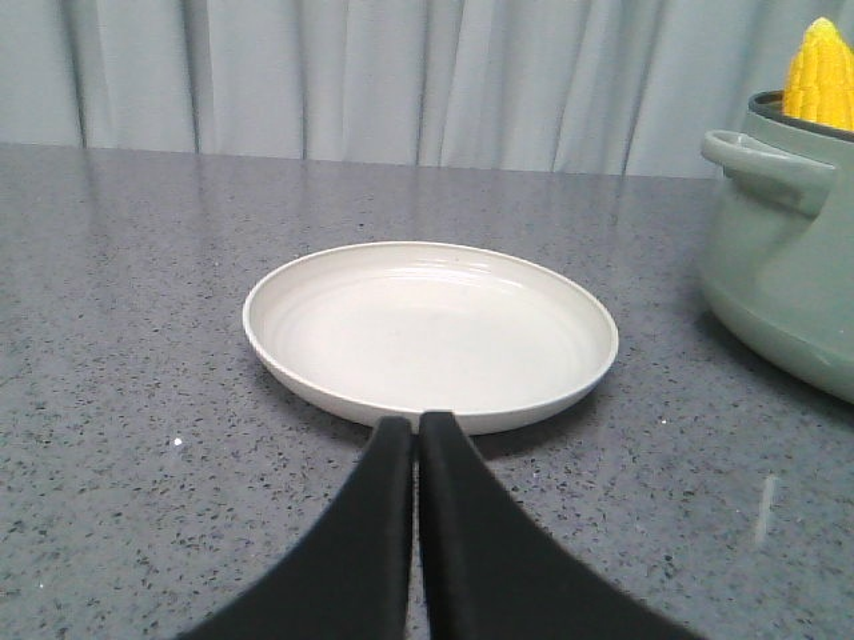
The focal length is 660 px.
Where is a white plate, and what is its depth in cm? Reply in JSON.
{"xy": [431, 332], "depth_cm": 37.6}
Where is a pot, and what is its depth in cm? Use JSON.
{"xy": [789, 240], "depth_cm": 32.7}
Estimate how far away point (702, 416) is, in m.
0.33
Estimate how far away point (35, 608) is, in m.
0.21
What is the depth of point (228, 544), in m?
0.24
